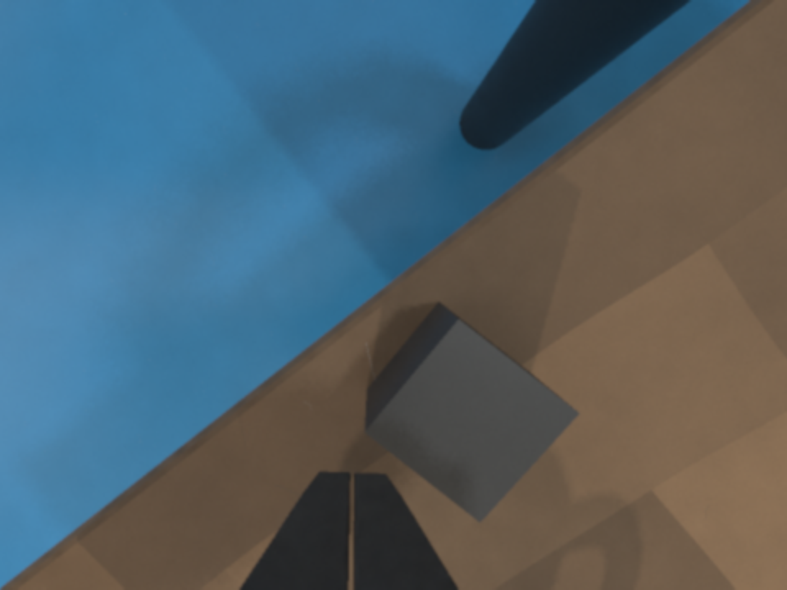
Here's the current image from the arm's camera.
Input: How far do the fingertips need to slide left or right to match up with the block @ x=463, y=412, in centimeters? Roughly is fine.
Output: right 3
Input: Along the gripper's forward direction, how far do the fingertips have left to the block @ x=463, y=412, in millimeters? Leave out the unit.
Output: 19
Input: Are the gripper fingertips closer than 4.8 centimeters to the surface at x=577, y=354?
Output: no
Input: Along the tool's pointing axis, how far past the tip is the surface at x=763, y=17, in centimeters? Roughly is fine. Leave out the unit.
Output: 6
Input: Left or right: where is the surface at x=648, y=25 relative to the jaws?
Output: right
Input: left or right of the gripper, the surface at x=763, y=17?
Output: right
